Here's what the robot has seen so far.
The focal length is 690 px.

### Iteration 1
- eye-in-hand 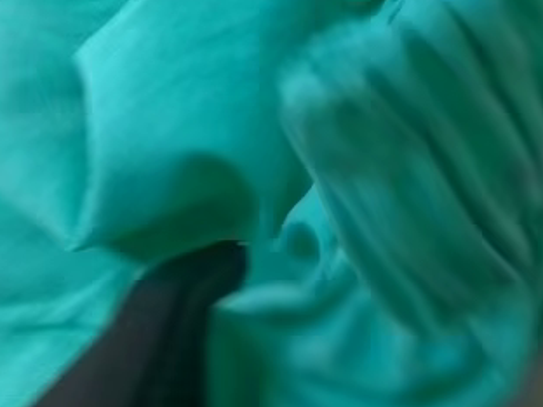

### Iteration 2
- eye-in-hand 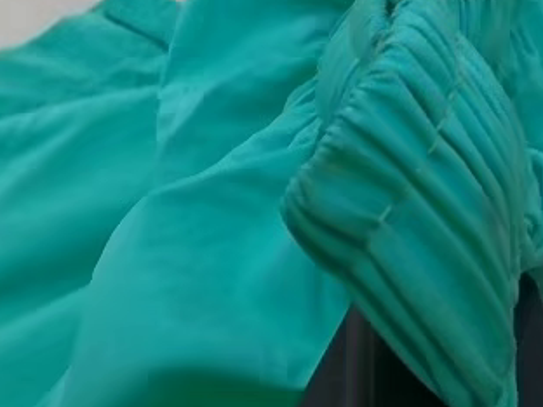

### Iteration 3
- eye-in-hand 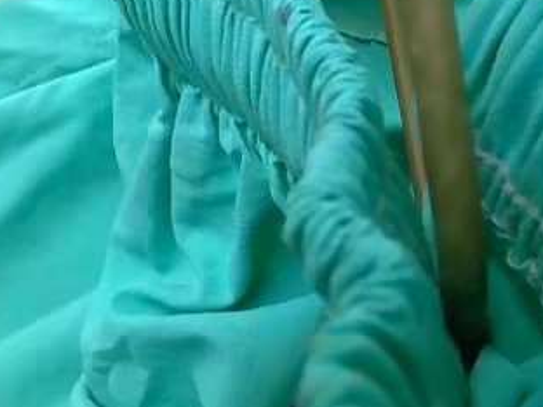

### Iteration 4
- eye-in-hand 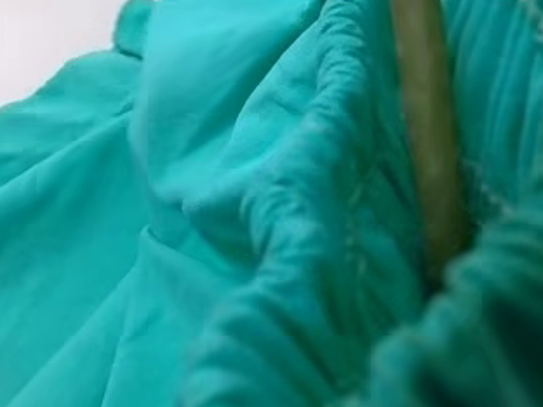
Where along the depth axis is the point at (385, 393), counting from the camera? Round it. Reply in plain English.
6 cm, roughly.
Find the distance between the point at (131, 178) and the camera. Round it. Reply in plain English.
It's about 19 cm away.
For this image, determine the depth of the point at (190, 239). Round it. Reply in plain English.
About 16 cm from the camera.
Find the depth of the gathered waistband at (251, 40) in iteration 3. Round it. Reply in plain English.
About 8 cm.
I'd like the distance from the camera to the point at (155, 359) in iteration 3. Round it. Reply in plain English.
I'd say 10 cm.
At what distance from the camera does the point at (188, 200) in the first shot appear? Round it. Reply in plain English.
I'd say 9 cm.
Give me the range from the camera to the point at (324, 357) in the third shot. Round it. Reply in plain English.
Around 7 cm.
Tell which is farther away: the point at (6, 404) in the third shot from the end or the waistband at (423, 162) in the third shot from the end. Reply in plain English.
The point at (6, 404) in the third shot from the end is more distant.
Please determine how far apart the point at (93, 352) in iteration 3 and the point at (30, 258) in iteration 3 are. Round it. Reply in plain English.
Roughly 4 cm in a straight line.
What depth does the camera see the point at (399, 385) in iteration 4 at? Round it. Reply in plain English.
6 cm from the camera.
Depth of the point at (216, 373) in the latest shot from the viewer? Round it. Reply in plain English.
Close to 8 cm.
